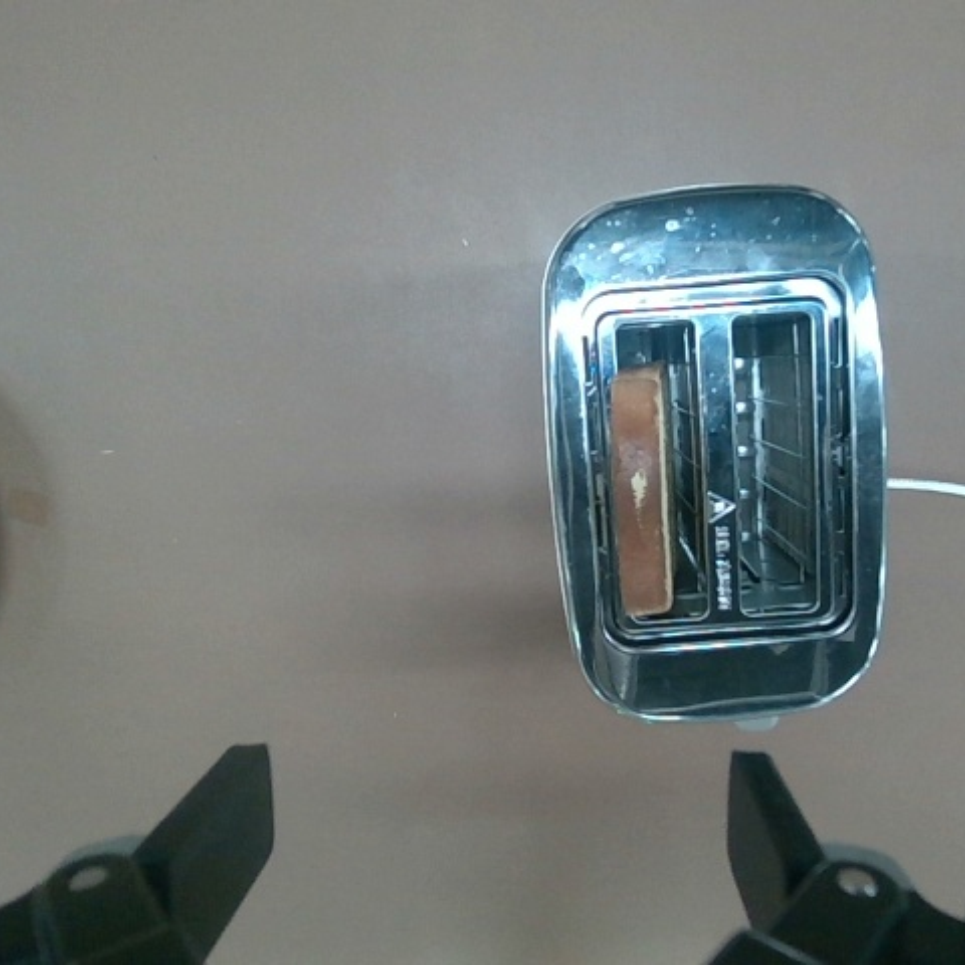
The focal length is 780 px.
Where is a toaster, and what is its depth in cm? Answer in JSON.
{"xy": [716, 302], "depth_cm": 34.7}
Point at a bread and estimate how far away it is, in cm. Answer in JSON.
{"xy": [642, 495], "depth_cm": 31.2}
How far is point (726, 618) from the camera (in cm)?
37.0
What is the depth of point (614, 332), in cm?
35.3
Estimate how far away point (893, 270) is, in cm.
51.9
